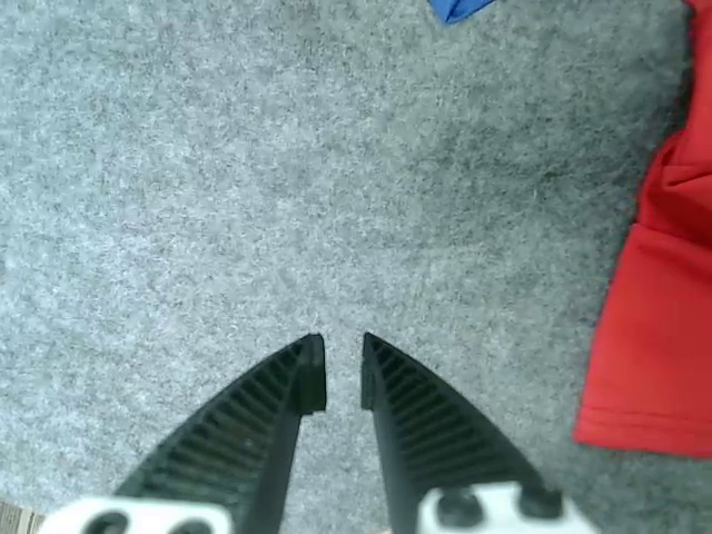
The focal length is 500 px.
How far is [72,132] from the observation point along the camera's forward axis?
0.576 ft

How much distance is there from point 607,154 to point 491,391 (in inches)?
3.83

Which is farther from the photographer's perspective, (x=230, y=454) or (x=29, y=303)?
(x=29, y=303)

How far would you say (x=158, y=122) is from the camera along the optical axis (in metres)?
0.174

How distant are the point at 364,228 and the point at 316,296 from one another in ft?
0.101

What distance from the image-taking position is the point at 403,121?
0.176 meters

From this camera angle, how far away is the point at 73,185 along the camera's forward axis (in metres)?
0.180

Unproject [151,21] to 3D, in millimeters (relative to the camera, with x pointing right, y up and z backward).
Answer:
(-62, 77, -163)

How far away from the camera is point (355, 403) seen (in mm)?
196

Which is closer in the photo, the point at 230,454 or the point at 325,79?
the point at 230,454

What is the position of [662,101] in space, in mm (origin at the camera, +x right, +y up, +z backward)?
(106, 54, -170)

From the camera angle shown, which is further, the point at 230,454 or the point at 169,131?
the point at 169,131

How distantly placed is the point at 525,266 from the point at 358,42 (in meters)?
0.100

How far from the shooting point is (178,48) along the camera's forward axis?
0.166 metres

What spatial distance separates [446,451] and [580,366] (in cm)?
13.1

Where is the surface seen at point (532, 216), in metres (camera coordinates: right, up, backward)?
(0.069, 0.017, -0.186)

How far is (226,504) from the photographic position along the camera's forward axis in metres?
0.079

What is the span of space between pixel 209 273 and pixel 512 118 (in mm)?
120

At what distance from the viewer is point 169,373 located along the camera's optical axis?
19.1 cm

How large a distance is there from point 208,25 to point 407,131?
7.4 cm

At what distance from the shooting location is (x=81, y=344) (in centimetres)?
19.1
